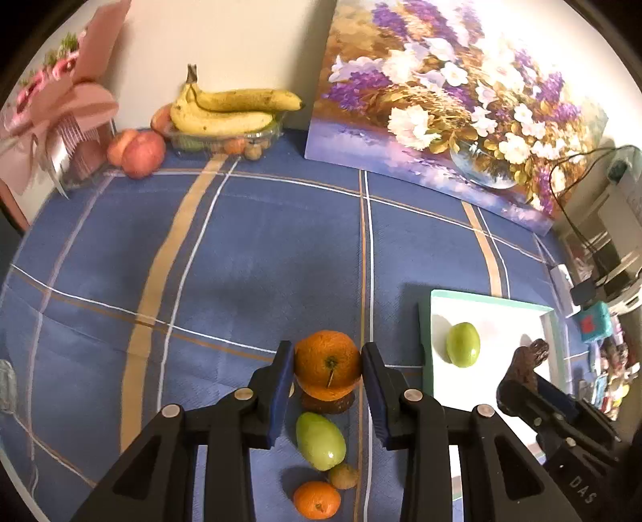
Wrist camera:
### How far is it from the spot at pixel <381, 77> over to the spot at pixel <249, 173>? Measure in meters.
Approx. 0.236 meters

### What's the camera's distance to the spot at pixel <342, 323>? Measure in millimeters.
Approx. 244 millimeters

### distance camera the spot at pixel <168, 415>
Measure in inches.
Approx. 2.3 inches

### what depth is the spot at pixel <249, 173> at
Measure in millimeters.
Approx. 317 millimeters

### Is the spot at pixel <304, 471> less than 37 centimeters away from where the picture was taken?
Yes

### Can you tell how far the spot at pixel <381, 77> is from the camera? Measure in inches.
Approx. 9.7 inches

